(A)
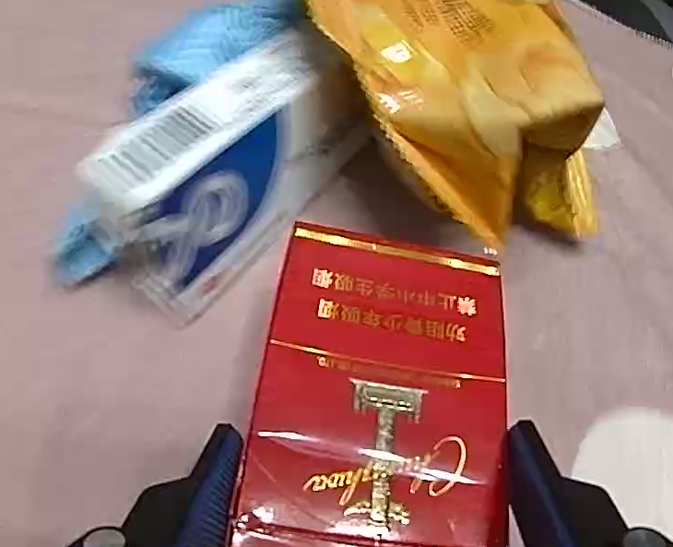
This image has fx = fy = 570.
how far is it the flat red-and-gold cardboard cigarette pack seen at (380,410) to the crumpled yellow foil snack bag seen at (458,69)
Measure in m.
0.103 m
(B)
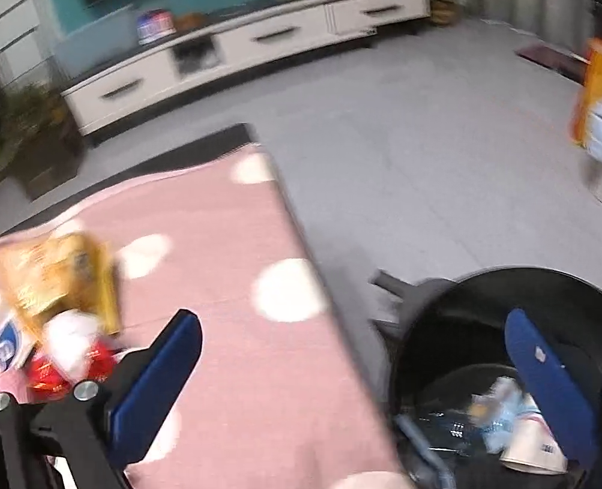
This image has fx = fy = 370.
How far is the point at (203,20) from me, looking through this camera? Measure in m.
1.616 m
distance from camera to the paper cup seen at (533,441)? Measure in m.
0.237 m
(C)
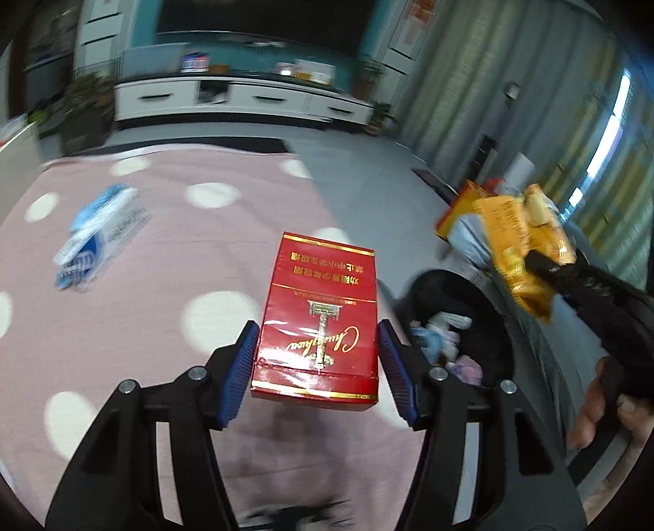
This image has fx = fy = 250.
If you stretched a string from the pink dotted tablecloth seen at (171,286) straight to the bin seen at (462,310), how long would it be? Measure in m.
0.432 m
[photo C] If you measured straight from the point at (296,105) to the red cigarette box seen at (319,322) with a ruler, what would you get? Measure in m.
1.989 m
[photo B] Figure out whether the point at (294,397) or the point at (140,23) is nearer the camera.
the point at (294,397)
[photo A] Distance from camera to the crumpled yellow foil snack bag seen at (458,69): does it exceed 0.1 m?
yes
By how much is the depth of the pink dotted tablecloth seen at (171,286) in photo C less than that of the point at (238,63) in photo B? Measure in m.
1.505 m
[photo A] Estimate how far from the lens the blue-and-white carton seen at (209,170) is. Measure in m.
0.145 m
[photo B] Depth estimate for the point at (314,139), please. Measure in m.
1.296 m
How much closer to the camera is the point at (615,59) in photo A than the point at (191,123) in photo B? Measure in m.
1.310 m
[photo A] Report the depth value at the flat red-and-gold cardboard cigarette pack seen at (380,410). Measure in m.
0.112 m
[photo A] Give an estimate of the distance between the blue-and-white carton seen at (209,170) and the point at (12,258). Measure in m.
0.068 m
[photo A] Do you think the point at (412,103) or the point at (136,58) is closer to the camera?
the point at (412,103)
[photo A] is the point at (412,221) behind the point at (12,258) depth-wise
yes
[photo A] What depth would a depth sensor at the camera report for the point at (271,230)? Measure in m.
0.177 m
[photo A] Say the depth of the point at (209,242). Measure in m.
0.155 m
